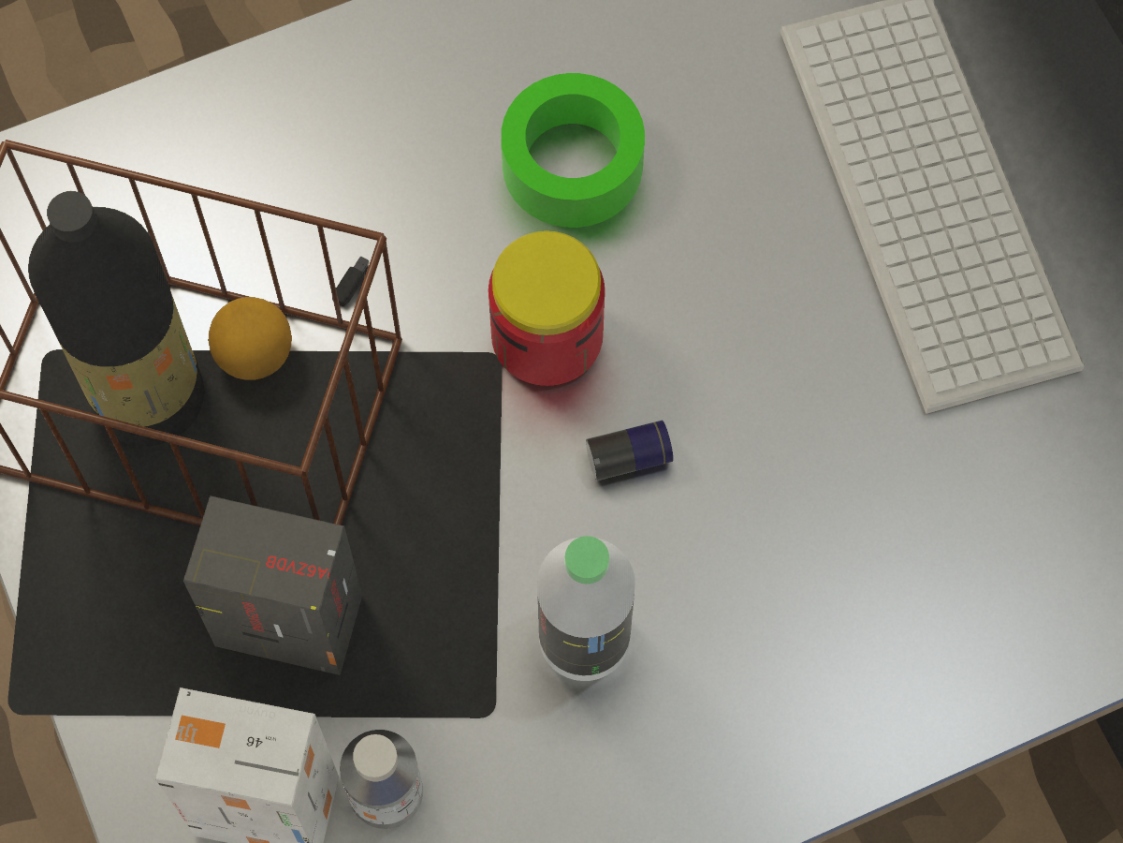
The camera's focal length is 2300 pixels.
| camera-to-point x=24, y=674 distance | 1.72m. |
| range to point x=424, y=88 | 1.91m. |
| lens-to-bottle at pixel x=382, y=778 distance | 1.59m. |
